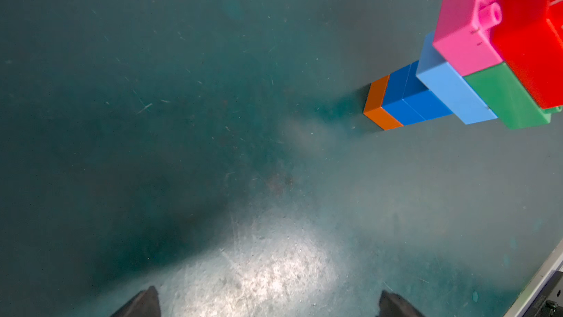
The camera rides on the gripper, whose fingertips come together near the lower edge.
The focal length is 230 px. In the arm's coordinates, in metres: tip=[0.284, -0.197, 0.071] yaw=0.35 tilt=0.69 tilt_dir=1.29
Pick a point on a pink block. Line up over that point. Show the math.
Pink block: at (471, 69)
Going straight down, the gripper lands at: (229, 267)
Gap right in the image: about 0.111 m
Gap up in the image: about 0.108 m
Image right, in the arm's axes = (cos(yaw), sin(yaw)) = (cos(0.35), sin(0.35)) = (0.939, 0.343)
Image up, in the arm's axes = (-sin(yaw), cos(yaw)) = (-0.343, 0.939)
Move = gap right * image right + gap up * image up = 0.111 * (0.939, 0.343) + 0.108 * (-0.343, 0.939) = (0.067, 0.139) m
Goal = tip + move = (0.284, -0.197) + (0.067, 0.139) = (0.351, -0.058) m
Length of the move = sqrt(0.067^2 + 0.139^2) = 0.154 m
Lined up already (within 0.02 m)? 0.154 >= 0.02, so no
